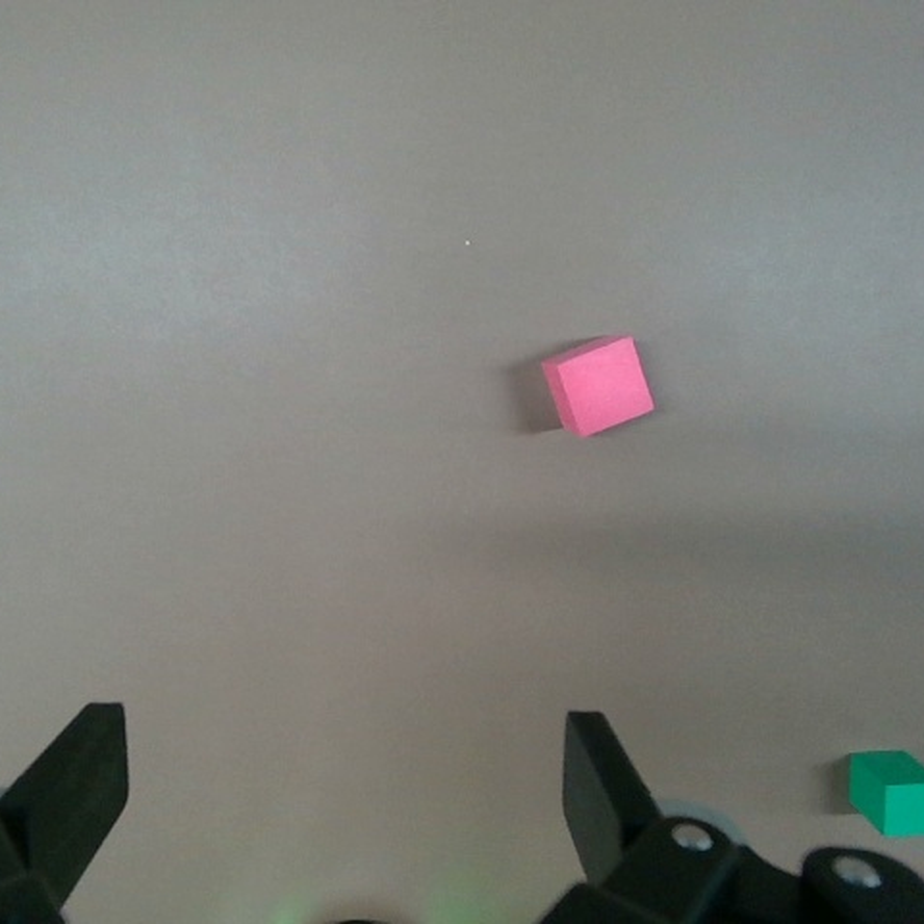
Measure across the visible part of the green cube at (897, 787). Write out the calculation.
Actual size ≈ 7.1 cm
Edge pixels: (897, 751), (897, 836)
Size in the image = 836 − 751 = 85 px
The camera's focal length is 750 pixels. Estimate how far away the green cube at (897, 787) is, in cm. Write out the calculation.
Depth = focal length × actual size ÷ size in the image = 750 × 7.1 ÷ 85 = 62.6 cm
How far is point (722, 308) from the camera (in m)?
0.606
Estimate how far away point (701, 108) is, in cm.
57.9
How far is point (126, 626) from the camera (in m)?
0.659
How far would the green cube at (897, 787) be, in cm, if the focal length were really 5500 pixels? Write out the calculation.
Depth = focal length × actual size ÷ size in the image = 5500 × 7.1 ÷ 85 = 459.4 cm
